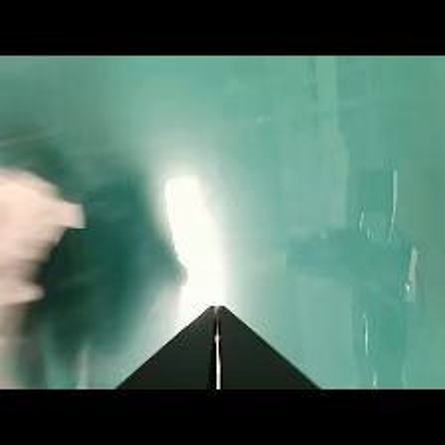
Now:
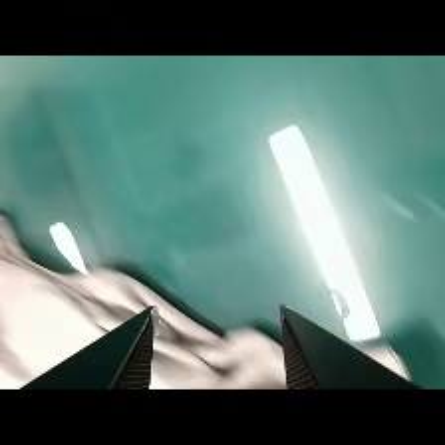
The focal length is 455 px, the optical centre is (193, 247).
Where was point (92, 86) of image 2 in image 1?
[141, 139]
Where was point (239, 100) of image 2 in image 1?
[290, 197]
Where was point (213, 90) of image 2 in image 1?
[268, 182]
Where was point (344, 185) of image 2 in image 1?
[366, 295]
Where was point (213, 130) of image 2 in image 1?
[258, 215]
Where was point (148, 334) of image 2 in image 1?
on the gripper
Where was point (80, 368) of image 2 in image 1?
on the gripper
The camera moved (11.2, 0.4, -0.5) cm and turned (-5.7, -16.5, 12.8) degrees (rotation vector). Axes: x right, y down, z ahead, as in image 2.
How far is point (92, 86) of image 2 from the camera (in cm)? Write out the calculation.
In image 1: (141, 139)
Lens distortion: small
Without the rotation = (141, 139) rotated by (5.7, 16.5, -12.8) degrees = (244, 90)
Disparity in x = 244 - 92 = 152 px
Pixels from centre = 244 - 193 = 51 px
Depth = (focal length * move right - pixels from centre * move ahead) / disparity = (455 * 11.2 - 51 * (-0.5)) / 152 = (5096 - (-25.5)) / 152 = 5121.5 / 152 = 33.7 cm
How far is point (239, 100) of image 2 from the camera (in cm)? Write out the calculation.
In image 1: (290, 197)
Lens distortion: small
Without the rotation = (290, 197) rotated by (5.7, 16.5, -12.8) degrees = (421, 103)
Disparity in x = 421 - 239 = 182 px
Pixels from centre = 421 - 193 = 228 px
Depth = (focal length * move right - pixels from centre * move ahead) / disparity = (455 * 11.2 - 228 * (-0.5)) / 182 = (5096 - (-114)) / 182 = 5210 / 182 = 28.6 cm
